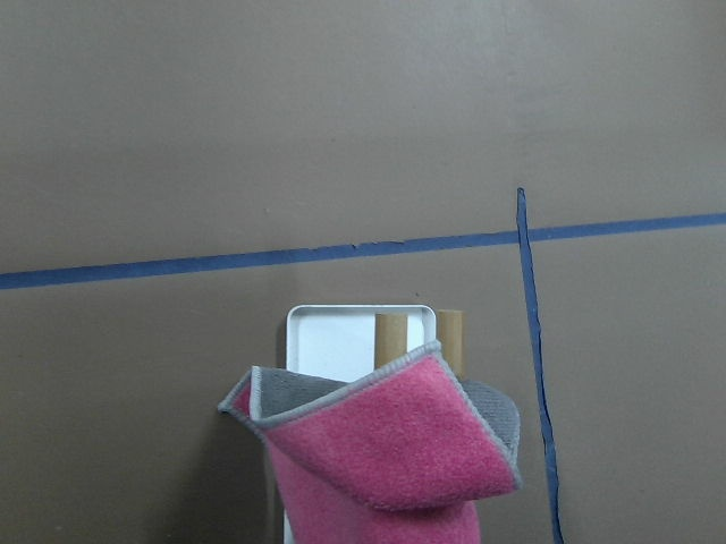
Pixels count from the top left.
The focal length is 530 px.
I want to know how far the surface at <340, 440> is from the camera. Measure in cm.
roughly 23.0 centimetres
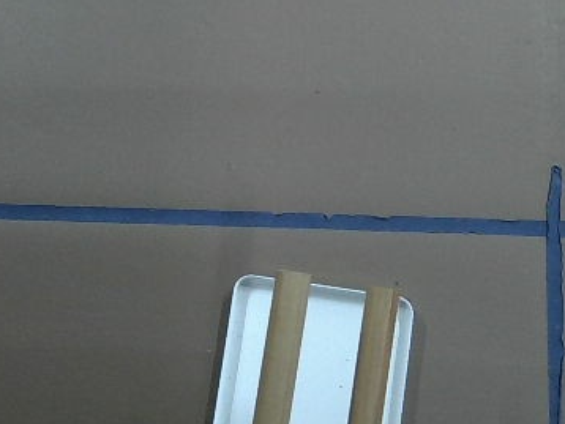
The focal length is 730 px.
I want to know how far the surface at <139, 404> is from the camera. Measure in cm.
roughly 43.3 centimetres
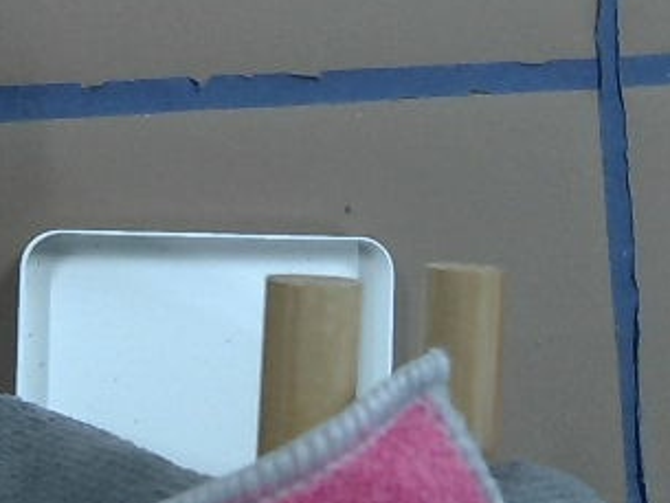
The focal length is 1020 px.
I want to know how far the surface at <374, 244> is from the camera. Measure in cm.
roughly 30.3 centimetres
